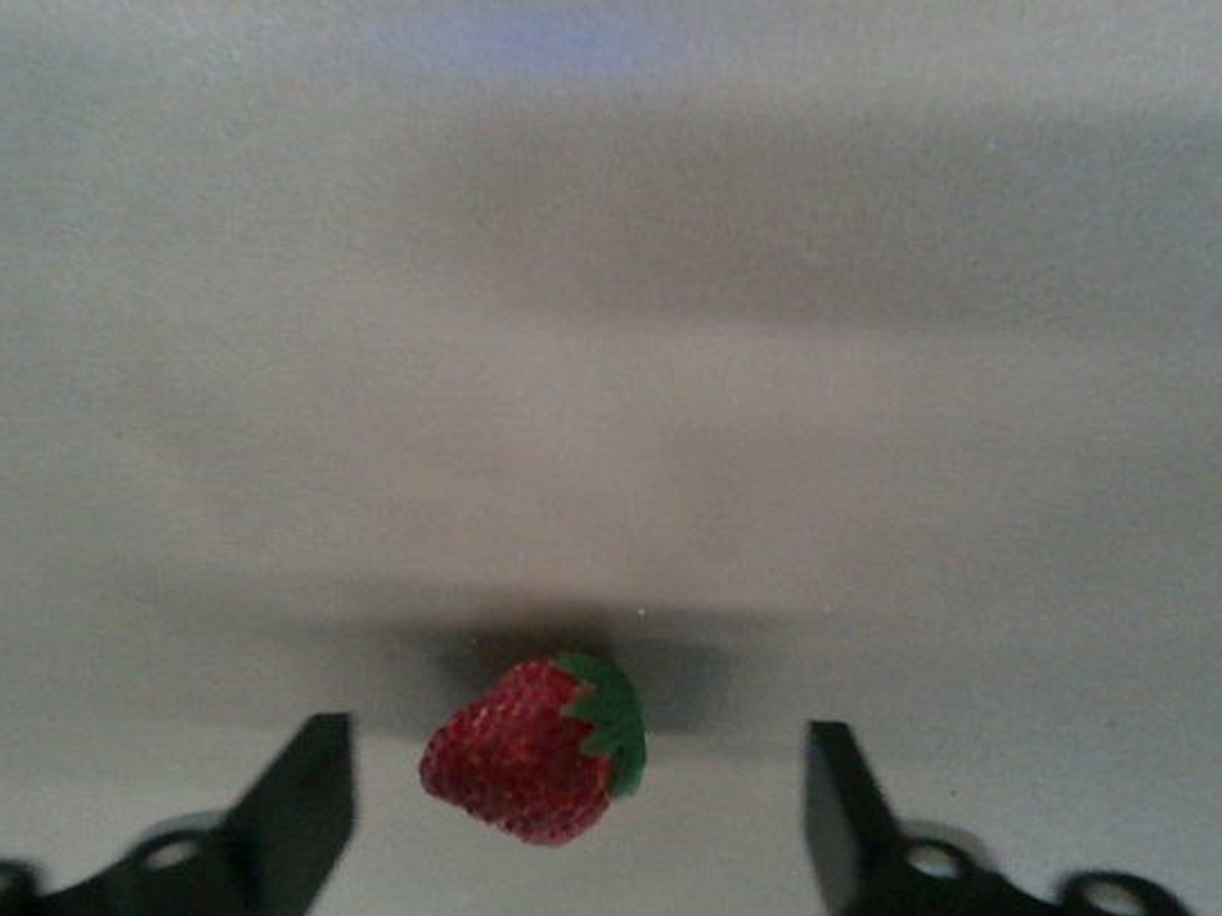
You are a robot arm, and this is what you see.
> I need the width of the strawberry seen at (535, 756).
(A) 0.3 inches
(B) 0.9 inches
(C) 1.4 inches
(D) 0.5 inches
C
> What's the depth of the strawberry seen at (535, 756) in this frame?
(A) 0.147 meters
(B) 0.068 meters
A
